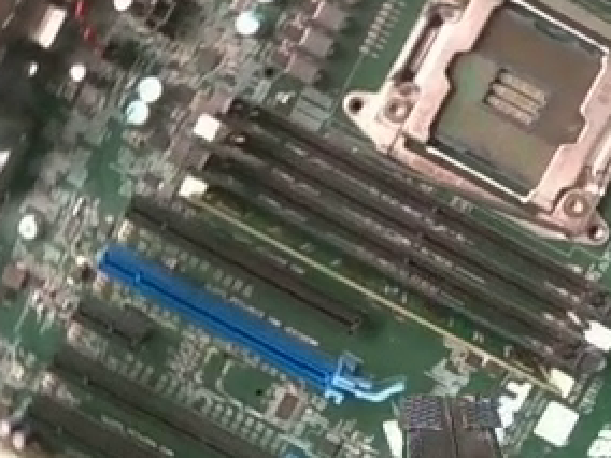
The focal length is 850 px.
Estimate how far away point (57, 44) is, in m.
0.285
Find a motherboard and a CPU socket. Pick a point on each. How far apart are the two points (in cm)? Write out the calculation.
Motherboard: at (429, 108), depth ≈ 29.0 cm
CPU socket: at (515, 102), depth ≈ 29.4 cm
Difference in the image plane ≈ 3.0 cm
Depth difference = 29.4 − 29.0 = 0.4 cm
Straight-line distance = √(difference in the image plane² + depth difference²) = √(3.0² + 0.4²) = 3.0 cm
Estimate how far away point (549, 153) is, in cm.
29.3
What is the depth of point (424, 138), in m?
0.290
